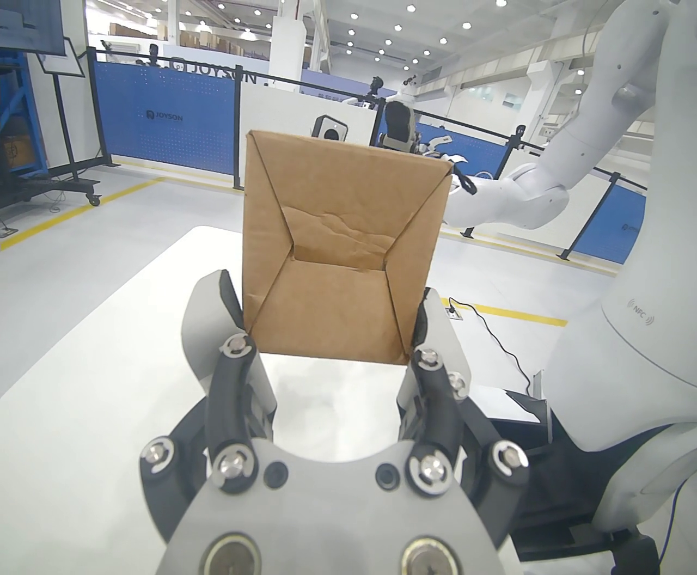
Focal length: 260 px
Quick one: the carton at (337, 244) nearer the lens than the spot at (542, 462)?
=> Yes.
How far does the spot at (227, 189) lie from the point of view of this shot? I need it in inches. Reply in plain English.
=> The camera is separated from the spot at (227, 189) by 116 in.
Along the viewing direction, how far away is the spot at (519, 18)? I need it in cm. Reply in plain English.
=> The camera is separated from the spot at (519, 18) by 373 cm.
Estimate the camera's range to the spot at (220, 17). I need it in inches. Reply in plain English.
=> Looking through the camera, the spot at (220, 17) is about 158 in away.
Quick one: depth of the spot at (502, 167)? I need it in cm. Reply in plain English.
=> The depth of the spot at (502, 167) is 279 cm.
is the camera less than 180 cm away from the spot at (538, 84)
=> No.
